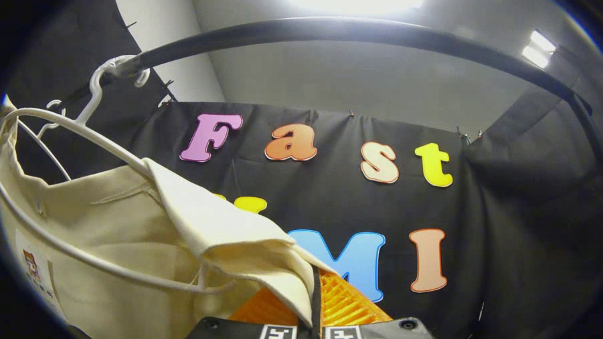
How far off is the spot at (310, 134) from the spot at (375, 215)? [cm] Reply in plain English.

As the crow flies, the spot at (375, 215) to the spot at (310, 134) is 50.7 cm.

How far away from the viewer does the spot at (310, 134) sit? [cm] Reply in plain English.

The camera is separated from the spot at (310, 134) by 97.2 cm.

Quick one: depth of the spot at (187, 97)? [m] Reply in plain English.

Relative to the camera, the spot at (187, 97) sits at a depth of 2.020 m.

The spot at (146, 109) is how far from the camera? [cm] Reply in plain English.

The spot at (146, 109) is at a depth of 94.9 cm.

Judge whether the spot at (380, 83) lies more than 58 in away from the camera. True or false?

True

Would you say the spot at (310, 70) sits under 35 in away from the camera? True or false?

False

